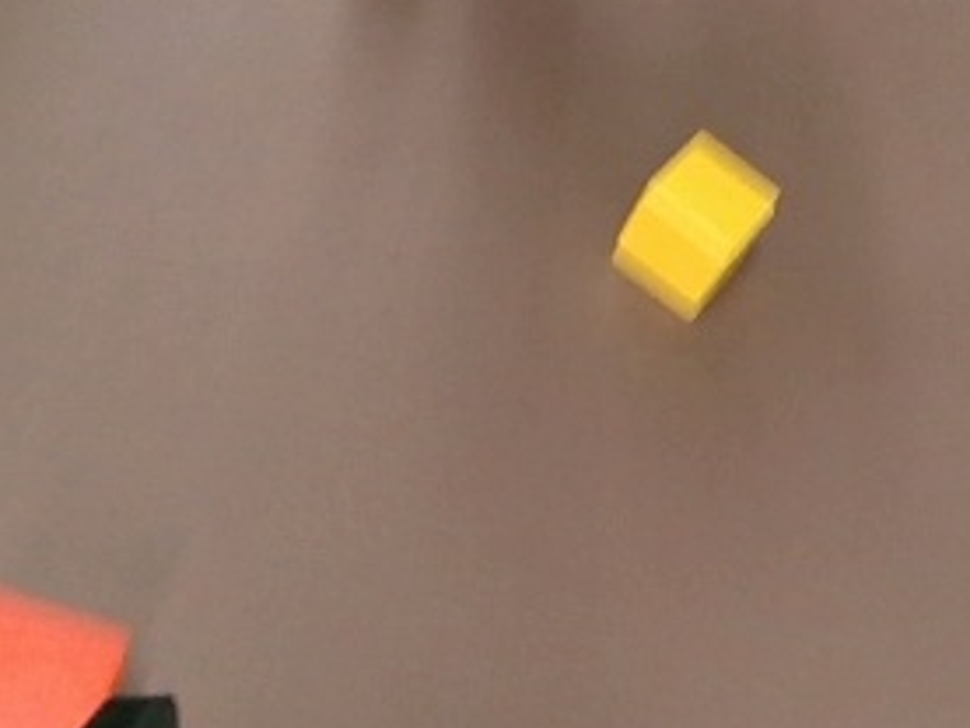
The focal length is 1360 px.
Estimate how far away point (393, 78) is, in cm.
68.0
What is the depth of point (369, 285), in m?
0.598
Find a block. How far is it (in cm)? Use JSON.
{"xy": [698, 218], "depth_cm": 62.2}
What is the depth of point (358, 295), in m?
0.594
